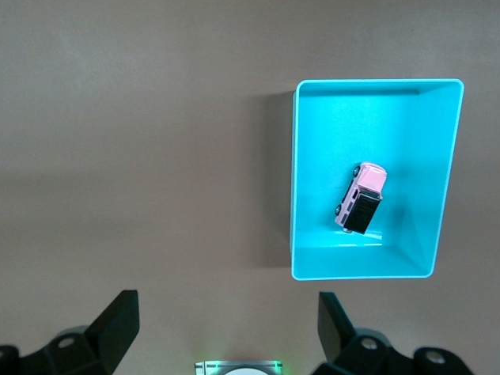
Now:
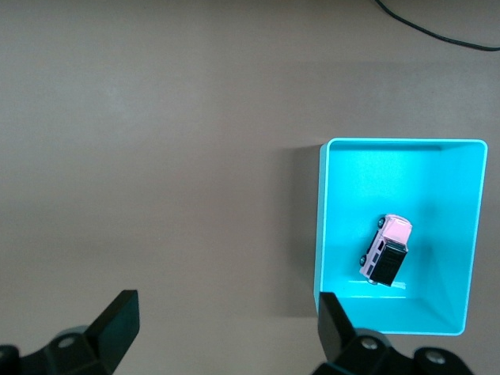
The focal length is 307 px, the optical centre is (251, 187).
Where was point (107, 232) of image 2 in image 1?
[75, 191]
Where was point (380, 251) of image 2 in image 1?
[354, 200]
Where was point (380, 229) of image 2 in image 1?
[355, 178]
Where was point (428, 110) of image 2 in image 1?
[407, 50]
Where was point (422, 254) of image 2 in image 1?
[396, 202]
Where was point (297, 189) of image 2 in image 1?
[270, 139]
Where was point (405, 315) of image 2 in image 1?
[378, 261]
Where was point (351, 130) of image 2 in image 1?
[326, 74]
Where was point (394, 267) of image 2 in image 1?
[368, 215]
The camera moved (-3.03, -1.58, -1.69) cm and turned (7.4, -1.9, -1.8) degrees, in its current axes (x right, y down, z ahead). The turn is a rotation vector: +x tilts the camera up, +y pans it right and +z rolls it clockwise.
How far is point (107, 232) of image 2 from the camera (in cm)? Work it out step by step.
Match in image 1: (75, 191)
Lens distortion: small
Without the rotation = (75, 191) rotated by (-7.4, 1.9, 1.8) degrees = (86, 225)
Disparity in x = 86 - 107 = -21 px
Pixels from centre = 86 - 251 = -165 px
Depth = (focal length * move right - pixels from centre * move ahead) / disparity = (307 * (-3.03) - (-165) * (-1.69)) / (-21) = (-930.21 - 278.85) / (-21) = -1209.06 / (-21) = 57.6 cm
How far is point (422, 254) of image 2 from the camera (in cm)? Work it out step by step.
Match in image 1: (396, 202)
Lens distortion: small
Without the rotation = (396, 202) rotated by (-7.4, 1.9, 1.8) degrees = (410, 248)
Disparity in x = 410 - 422 = -12 px
Pixels from centre = 410 - 251 = 159 px
Depth = (focal length * move right - pixels from centre * move ahead) / disparity = (307 * (-3.03) - 159 * (-1.69)) / (-12) = (-930.21 - (-268.71)) / (-12) = -661.5 / (-12) = 55.1 cm
